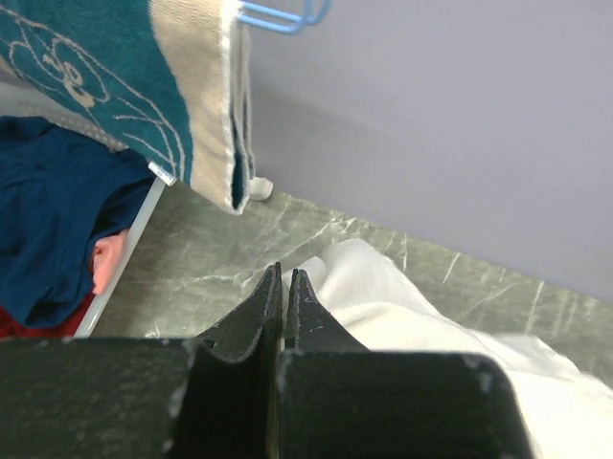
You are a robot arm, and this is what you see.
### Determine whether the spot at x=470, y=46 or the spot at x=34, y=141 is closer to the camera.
The spot at x=470, y=46.

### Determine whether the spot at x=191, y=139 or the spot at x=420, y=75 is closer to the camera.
The spot at x=191, y=139.

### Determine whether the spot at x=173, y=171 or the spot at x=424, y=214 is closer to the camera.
The spot at x=173, y=171.

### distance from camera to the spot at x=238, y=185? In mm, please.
294 mm.

